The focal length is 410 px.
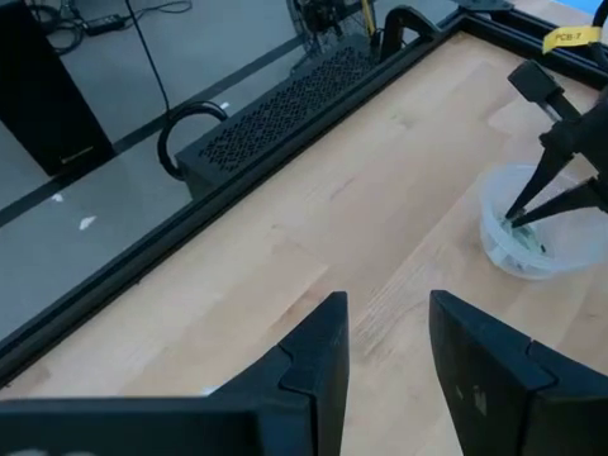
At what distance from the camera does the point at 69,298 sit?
0.324 m

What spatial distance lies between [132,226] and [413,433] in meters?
1.307

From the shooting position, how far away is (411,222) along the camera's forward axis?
373mm

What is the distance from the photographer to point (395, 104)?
1.550 feet

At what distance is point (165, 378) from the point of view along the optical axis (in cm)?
29.8

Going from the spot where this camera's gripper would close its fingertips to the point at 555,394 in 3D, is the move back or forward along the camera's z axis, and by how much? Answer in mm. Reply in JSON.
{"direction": "back", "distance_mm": 55}

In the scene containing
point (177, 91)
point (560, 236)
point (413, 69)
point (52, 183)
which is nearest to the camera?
point (560, 236)

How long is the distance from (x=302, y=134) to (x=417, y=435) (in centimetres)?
29.7

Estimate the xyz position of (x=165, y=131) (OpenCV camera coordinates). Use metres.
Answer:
(-0.457, -0.323, 1.422)

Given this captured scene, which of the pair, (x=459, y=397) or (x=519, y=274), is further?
(x=519, y=274)

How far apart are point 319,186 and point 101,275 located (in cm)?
20.0

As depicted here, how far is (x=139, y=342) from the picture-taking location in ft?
1.031

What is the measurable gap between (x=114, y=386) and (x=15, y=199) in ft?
4.787

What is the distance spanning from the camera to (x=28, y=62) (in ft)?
4.037

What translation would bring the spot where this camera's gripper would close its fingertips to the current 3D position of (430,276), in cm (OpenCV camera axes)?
(8.5, 2.1, 23.1)

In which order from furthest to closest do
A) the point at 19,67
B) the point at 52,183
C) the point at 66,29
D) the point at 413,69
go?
1. the point at 66,29
2. the point at 52,183
3. the point at 19,67
4. the point at 413,69

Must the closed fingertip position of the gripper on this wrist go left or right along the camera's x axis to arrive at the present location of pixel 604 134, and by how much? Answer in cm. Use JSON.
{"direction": "right", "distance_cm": 16.4}

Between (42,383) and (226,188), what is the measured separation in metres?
0.201

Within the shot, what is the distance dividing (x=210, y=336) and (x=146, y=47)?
6.484 feet

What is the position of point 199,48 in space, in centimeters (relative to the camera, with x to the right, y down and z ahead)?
(-48.1, -83.5, 197.1)

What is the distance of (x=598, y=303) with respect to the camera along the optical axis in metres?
0.317

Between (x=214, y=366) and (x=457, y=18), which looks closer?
(x=214, y=366)

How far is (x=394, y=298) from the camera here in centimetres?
32.9

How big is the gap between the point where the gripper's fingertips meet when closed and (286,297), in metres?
0.231

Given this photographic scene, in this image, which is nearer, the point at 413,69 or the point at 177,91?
the point at 413,69

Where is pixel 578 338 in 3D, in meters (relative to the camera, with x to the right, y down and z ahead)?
(0.216, 0.088, 0.300)

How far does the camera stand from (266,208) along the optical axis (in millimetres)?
389
